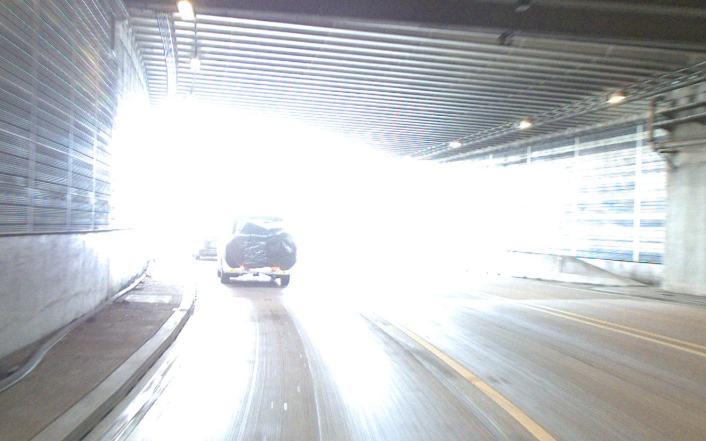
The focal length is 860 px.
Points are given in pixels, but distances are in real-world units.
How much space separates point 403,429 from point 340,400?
1.24m

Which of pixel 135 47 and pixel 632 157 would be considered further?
pixel 632 157

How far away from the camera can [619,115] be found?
27.0 meters

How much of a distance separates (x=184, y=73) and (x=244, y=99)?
14.2 feet

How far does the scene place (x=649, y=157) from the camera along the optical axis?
83.3 ft

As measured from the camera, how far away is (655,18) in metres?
16.0

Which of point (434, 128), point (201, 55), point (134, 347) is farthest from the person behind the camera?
point (434, 128)

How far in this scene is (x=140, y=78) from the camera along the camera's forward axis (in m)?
20.9

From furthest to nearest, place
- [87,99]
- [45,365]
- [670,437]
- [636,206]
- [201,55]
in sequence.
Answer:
[636,206] > [201,55] > [87,99] > [45,365] > [670,437]

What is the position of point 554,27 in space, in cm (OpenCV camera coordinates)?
(366, -335, 1560)

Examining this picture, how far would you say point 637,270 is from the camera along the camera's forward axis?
1017 inches

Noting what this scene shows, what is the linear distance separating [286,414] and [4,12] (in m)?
4.84

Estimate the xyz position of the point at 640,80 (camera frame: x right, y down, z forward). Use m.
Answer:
(7.09, -3.29, 21.15)

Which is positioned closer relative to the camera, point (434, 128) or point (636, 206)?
point (636, 206)

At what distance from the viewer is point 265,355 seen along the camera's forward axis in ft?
34.2

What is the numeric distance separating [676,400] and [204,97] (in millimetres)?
21709

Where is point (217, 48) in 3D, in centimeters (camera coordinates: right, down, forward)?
(-310, -374, 1972)

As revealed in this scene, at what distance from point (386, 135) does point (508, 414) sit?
29108 millimetres

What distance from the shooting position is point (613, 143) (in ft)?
90.3

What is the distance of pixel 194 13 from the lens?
1411 cm

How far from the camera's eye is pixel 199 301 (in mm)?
17587

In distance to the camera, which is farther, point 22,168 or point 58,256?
point 58,256

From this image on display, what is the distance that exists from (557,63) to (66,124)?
12051mm
